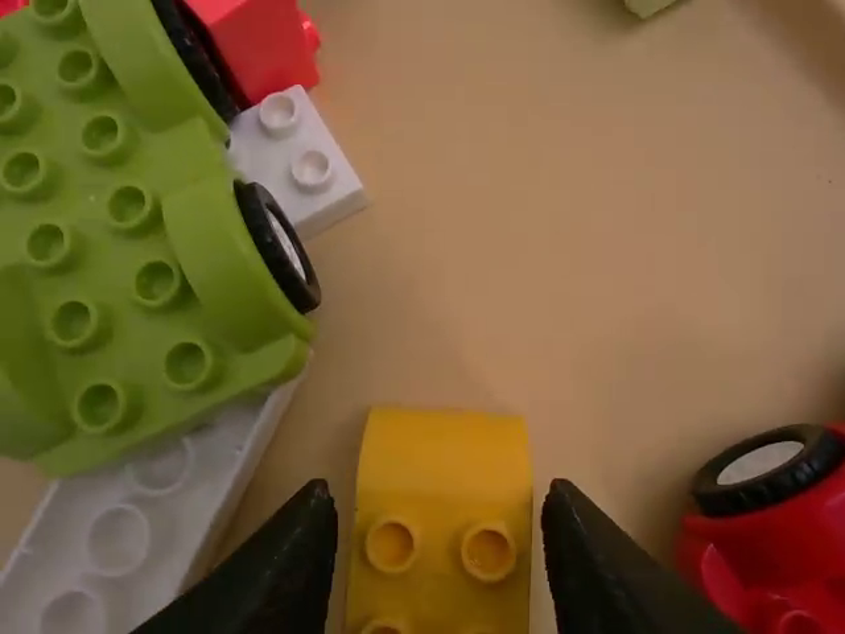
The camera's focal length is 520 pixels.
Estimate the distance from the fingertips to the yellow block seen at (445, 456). It's 1.4 cm.
